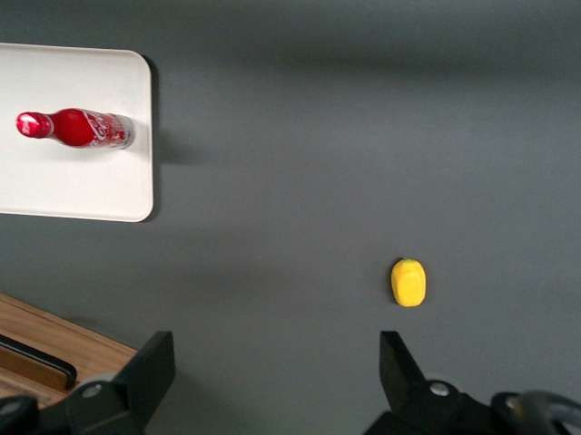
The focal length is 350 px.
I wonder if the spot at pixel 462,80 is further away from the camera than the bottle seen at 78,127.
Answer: Yes.
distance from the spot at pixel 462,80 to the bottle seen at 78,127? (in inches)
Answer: Looks like 21.1 in.
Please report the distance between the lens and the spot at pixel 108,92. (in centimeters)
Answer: Looks like 54.2 cm.
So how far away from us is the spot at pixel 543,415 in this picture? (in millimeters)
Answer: Roughly 85 mm from the viewpoint.
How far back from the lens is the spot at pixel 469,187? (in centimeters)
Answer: Approximately 55.2 cm.
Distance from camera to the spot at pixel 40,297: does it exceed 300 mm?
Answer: Yes.
